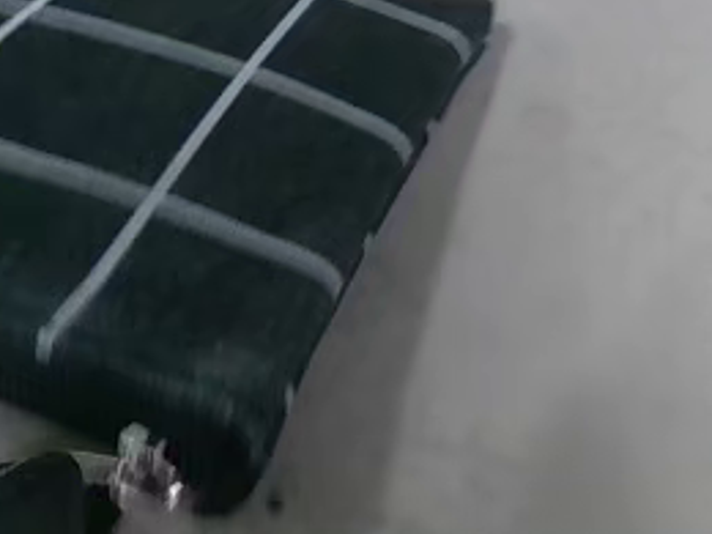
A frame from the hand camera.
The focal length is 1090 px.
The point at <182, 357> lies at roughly 13.2 cm from the camera.
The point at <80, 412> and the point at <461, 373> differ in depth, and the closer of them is the point at <80, 412>.
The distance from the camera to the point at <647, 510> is 14.2 cm.
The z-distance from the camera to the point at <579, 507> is 14.3 cm.
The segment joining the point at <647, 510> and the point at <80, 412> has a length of 7.5 cm.
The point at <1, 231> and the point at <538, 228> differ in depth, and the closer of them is the point at <1, 231>.
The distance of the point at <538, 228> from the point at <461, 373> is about 3.3 cm.
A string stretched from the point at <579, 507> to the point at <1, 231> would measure 8.5 cm.
